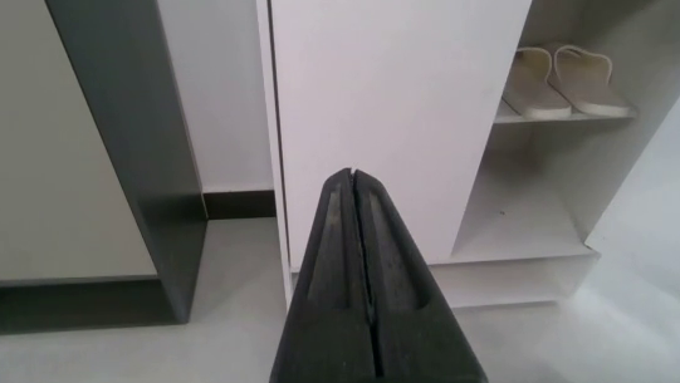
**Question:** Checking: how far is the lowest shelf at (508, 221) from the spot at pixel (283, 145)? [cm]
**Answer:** I get 46.9 centimeters.

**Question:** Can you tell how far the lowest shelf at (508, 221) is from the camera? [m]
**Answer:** I'd say 0.763 meters.

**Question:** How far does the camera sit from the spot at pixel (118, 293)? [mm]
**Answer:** Maybe 728 millimeters.

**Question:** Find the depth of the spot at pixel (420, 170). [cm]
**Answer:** It's 55.5 centimeters away.

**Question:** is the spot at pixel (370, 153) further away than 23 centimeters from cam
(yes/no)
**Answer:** yes

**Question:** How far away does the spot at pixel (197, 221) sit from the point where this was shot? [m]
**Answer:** About 0.849 meters from the camera.

